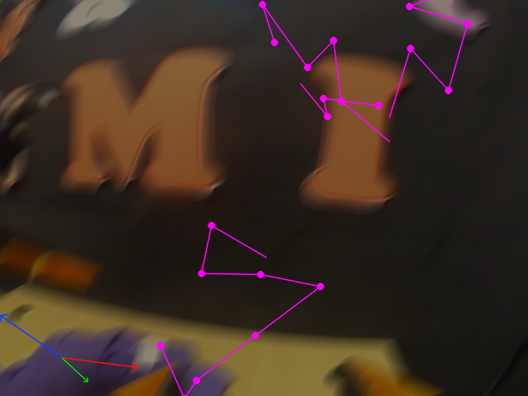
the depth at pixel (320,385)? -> Depth: 0.504 m.
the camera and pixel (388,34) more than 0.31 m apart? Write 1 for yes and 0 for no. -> 1
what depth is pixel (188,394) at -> That's 0.438 m.
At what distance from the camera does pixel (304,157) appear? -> 0.551 m from the camera.
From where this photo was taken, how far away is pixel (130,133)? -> Maybe 0.560 m.
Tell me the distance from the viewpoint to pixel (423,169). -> Approximately 0.536 m.
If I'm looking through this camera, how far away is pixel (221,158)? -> Depth: 0.562 m.
